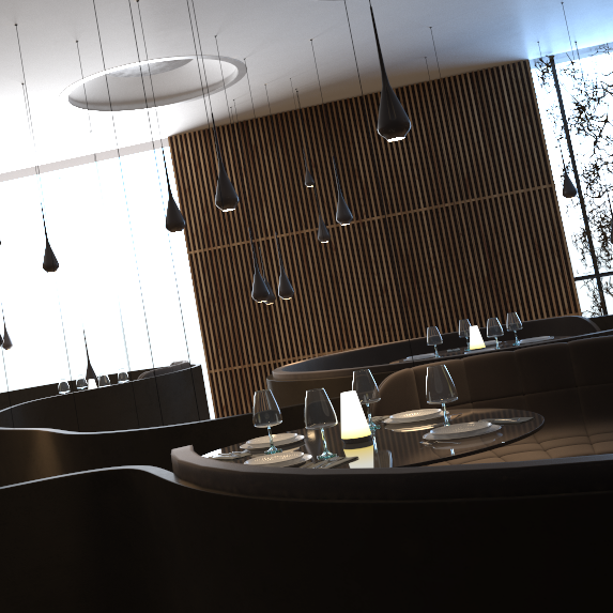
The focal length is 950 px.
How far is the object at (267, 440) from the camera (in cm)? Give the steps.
Opposite edges: (244, 446), (303, 436)
Real size: about 30.5 cm
Apparent size = sqrt((303 - 244)^2 + (446 - 436)^2) = 60 px
Distance from the camera = focal length * real size / apparent size = 950 * 30.5 / 60 = 482.9 cm
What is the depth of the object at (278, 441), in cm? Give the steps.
Opposite edges: (242, 446), (304, 438)
Real size: about 31.7 cm
Apparent size = sqrt((304 - 242)^2 + (446 - 438)^2) = 63 px
Distance from the camera = focal length * real size / apparent size = 950 * 31.7 / 63 = 478.0 cm
